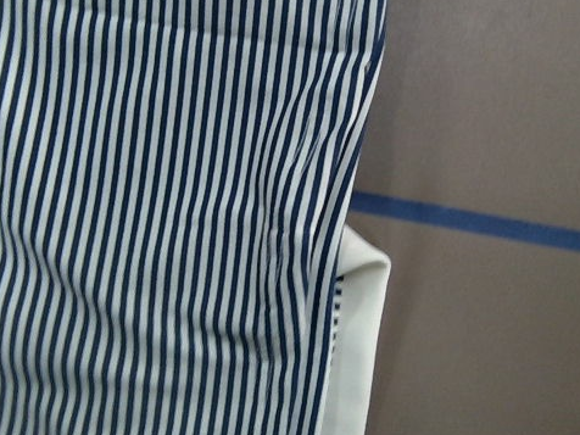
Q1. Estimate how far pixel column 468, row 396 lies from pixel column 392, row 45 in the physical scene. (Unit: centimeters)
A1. 16.5 cm.

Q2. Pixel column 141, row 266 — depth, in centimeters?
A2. 25.2 cm.

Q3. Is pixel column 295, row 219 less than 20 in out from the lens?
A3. Yes.

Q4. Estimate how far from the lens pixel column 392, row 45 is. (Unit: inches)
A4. 10.3 in.

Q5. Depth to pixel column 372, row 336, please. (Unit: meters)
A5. 0.253 m.

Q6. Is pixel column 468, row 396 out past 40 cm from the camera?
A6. No.

